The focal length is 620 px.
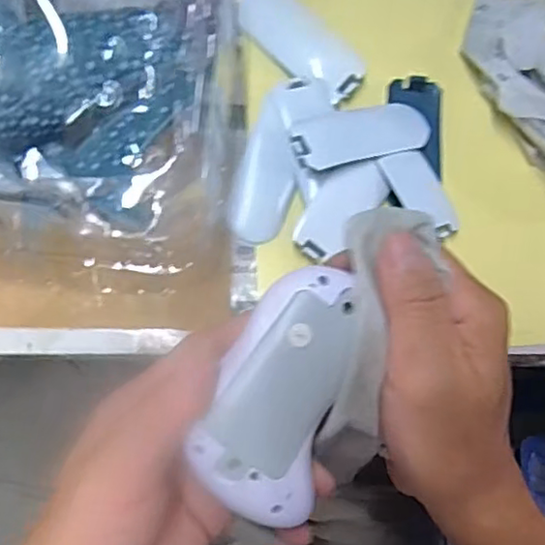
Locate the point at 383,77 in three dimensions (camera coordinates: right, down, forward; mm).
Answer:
(66, -112, 383)

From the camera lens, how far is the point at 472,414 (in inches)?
9.63

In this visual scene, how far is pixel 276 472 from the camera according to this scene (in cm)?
24.9

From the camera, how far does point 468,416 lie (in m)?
0.244

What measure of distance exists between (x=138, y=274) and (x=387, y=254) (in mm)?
136

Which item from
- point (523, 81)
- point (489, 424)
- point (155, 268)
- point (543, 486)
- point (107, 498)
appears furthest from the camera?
point (543, 486)

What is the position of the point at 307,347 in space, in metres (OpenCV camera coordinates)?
(0.015, 0.031, 0.252)

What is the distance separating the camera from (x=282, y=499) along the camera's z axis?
0.818 feet

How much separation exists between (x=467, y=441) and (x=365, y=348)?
0.186 feet

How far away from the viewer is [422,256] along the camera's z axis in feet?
0.870

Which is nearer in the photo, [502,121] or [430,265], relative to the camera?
[430,265]

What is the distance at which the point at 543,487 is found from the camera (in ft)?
2.119

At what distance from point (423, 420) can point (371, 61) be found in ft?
0.748

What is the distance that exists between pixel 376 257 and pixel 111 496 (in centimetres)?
14.3

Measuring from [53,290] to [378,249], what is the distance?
0.575 feet

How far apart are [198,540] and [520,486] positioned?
0.496 feet

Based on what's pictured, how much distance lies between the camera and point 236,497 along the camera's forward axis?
0.810 feet

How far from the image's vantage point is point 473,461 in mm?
249

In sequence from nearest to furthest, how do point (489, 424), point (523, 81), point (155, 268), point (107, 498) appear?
point (107, 498) < point (489, 424) < point (155, 268) < point (523, 81)

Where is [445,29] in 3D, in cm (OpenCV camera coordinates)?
(10.4, -14.2, 39.0)

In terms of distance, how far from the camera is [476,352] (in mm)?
253

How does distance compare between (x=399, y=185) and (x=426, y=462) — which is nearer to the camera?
(x=426, y=462)
